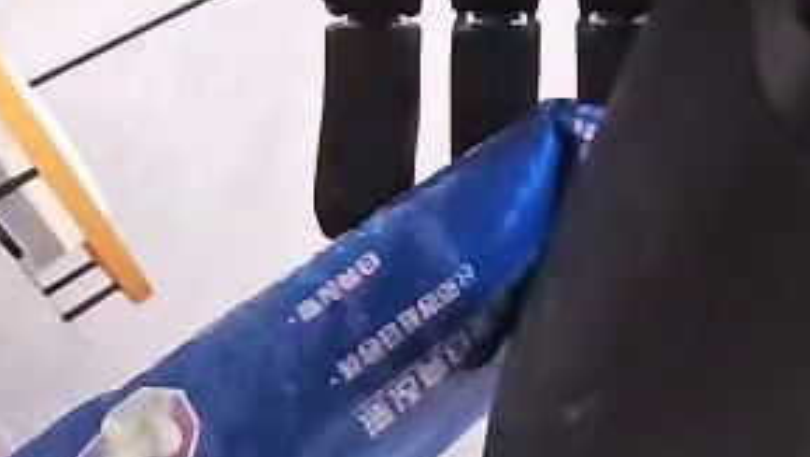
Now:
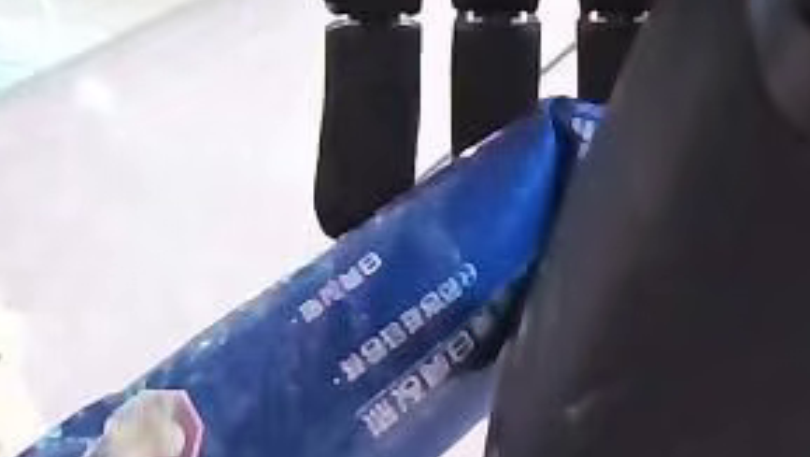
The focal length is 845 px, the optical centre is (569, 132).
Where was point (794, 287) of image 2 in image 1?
on the gripper
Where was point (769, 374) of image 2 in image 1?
moved
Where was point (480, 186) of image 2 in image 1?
on the gripper
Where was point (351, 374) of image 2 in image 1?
on the gripper
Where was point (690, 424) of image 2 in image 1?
on the gripper
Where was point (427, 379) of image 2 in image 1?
on the gripper
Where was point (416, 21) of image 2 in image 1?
on the gripper
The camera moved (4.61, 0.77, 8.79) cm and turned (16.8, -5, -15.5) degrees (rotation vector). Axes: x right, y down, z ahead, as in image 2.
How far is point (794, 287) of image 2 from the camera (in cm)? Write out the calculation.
Match in image 1: it moves with the camera, so can't triangulate
Depth ≈ 10.5 cm
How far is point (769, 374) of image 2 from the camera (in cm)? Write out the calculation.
Match in image 1: it moved, so can't triangulate
Depth ≈ 10.2 cm
